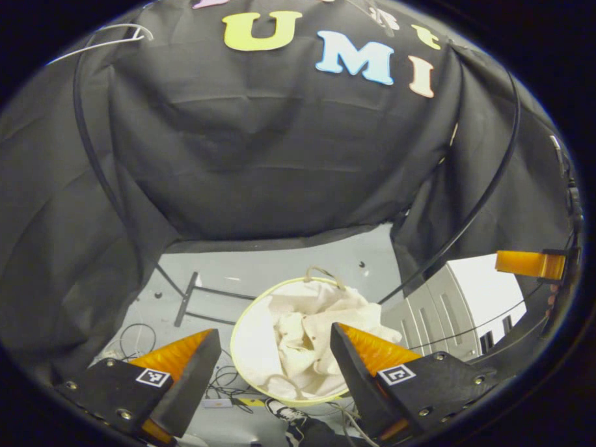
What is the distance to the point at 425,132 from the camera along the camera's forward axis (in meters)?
0.786

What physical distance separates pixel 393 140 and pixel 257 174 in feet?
2.090

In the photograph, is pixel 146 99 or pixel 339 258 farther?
pixel 339 258

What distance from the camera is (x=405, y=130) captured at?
0.769 m

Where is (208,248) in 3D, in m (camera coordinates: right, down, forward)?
(-0.560, 0.176, 1.211)

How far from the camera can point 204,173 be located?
77.7cm

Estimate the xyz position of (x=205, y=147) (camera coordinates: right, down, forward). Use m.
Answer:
(-0.344, -0.337, 0.688)

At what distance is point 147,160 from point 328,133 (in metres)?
0.768

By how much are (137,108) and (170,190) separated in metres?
0.478

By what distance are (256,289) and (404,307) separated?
827 millimetres

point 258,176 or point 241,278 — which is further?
point 241,278

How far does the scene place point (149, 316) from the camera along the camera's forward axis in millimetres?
914

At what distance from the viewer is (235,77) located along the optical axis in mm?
507

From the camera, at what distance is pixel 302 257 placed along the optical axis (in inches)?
52.90

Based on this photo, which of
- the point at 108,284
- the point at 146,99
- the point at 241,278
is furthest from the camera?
the point at 241,278

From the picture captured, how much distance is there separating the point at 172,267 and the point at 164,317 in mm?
394

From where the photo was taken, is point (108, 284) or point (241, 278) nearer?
point (108, 284)

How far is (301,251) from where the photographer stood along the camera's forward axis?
1375mm

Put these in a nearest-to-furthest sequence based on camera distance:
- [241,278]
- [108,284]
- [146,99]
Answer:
[146,99] → [108,284] → [241,278]

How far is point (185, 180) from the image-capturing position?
78.5cm

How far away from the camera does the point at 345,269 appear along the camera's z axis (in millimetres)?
1326

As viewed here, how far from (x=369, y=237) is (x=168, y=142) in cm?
143.7

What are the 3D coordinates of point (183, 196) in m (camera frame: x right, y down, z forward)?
(-0.523, -0.147, 0.850)
